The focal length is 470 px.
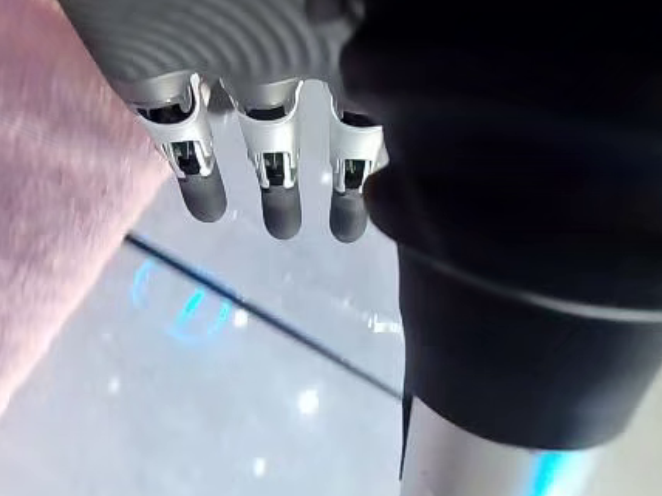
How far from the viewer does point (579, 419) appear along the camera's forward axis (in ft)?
0.18

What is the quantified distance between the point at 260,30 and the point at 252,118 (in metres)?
0.07

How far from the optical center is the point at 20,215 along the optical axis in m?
0.14

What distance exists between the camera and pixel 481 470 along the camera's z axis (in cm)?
6.3

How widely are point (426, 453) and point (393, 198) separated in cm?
4.0

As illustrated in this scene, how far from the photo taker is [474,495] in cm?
6.6

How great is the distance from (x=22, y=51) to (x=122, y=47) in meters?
0.07

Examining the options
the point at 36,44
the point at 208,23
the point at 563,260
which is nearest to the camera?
the point at 563,260

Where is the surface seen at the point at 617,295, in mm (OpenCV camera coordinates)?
(31, 5, 48)

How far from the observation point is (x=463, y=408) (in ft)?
0.20

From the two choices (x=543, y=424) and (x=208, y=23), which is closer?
(x=543, y=424)

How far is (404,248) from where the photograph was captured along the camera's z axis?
6.4 centimetres

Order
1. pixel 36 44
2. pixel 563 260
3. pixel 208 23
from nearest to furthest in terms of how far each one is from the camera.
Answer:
pixel 563 260, pixel 208 23, pixel 36 44

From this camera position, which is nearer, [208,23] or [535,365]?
[535,365]

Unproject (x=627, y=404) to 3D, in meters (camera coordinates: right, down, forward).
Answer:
(0.039, 0.021, 0.057)

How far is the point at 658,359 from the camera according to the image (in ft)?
0.19

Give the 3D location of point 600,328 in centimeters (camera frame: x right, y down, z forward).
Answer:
(3.1, 0.9, 5.1)

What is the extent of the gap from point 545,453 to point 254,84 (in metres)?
0.08

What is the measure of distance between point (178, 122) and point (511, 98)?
0.11 m

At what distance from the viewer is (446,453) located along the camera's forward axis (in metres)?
0.07

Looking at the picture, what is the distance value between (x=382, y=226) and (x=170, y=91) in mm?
66

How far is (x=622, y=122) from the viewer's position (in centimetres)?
4.3

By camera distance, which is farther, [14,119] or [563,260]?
[14,119]
